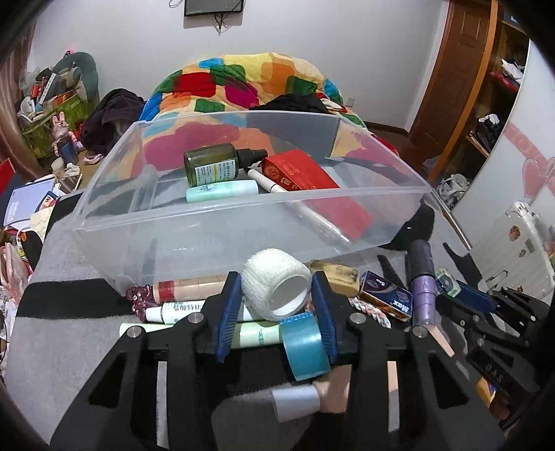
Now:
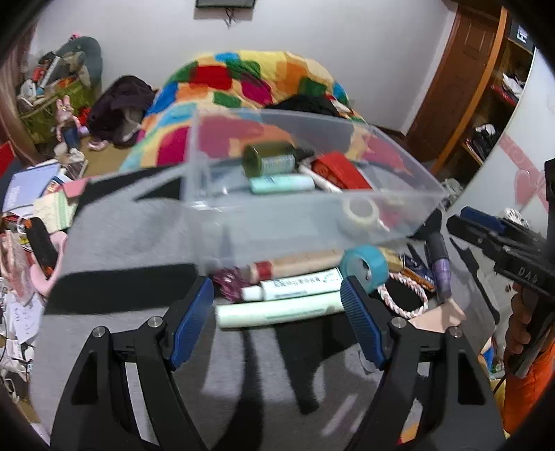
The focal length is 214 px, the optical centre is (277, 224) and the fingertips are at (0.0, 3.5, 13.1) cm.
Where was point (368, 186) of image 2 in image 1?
[335, 186]
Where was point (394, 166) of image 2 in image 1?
[373, 161]
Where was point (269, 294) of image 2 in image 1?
[168, 317]
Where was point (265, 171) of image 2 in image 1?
[200, 179]
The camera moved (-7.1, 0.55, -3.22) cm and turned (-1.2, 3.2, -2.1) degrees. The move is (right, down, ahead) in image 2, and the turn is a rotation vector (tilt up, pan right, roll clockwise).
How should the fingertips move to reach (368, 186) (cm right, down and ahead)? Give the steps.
Match in image 1: (335, 186)
Lens distortion: too large to triangulate
Estimated depth ≈ 26.6 cm
Right of the camera ≈ 12.2 cm
Down from the camera ≈ -5.0 cm
From the fingertips = (right, down, depth) - fingertips = (12.2, -5.0, 26.6) - (0.0, 3.5, 13.1) = (12.2, -8.5, 13.5) cm
Is that point where the fingertips would close? no
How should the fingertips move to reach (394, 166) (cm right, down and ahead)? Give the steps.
Match in image 1: (373, 161)
Lens distortion: too large to triangulate
Estimated depth ≈ 25.3 cm
Right of the camera ≈ 16.0 cm
Down from the camera ≈ -7.9 cm
From the fingertips = (right, down, depth) - fingertips = (16.0, -7.9, 25.3) - (0.0, 3.5, 13.1) = (16.0, -11.4, 12.2) cm
Is that point where the fingertips would close? no
